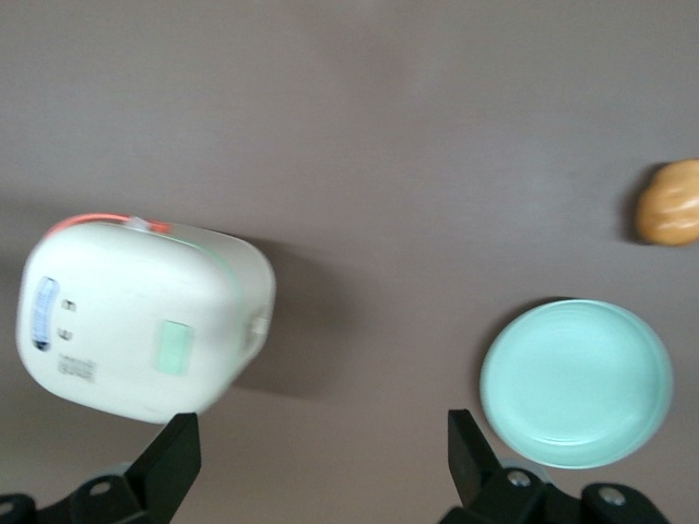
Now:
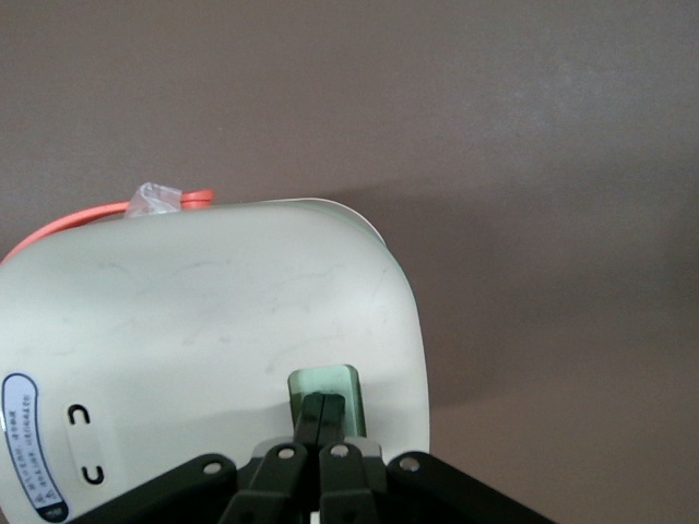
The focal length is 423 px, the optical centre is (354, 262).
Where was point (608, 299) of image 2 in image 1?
[407, 361]
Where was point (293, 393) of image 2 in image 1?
[160, 329]
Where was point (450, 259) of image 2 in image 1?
[317, 302]
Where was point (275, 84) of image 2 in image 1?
[246, 165]
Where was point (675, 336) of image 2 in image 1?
[442, 399]
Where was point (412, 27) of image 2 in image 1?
[333, 160]
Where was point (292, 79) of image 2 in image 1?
[256, 165]
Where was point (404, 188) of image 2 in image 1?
[302, 250]
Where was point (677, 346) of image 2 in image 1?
[442, 406]
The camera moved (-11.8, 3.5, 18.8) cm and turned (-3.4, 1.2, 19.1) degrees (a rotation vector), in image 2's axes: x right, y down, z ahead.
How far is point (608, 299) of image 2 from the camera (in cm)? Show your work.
Same point in image 1: (407, 361)
Lens distortion: small
With the camera's turn undone = (407, 361) rotated by (3.4, -1.2, -19.1) degrees = (423, 314)
Parallax in x = 423 - 608 = -185 px
Pixels from centre = 423 - 354 = 69 px
Depth = (focal length * move right - pixels from centre * move ahead) / parallax = (423 * (-11.8) - 69 * 18.8) / (-185) = (-4991.4 - 1297.2) / (-185) = -6288.6 / (-185) = 34.0 cm
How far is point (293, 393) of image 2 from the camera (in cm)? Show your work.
Same point in image 1: (160, 329)
Lens distortion: small
With the camera's turn undone = (160, 329) rotated by (3.4, -1.2, -19.1) degrees = (180, 365)
Parallax in x = 180 - 293 = -113 px
Pixels from centre = 180 - 354 = -174 px
Depth = (focal length * move right - pixels from centre * move ahead) / parallax = (423 * (-11.8) - (-174) * 18.8) / (-113) = (-4991.4 - (-3271.2)) / (-113) = -1720.2 / (-113) = 15.2 cm
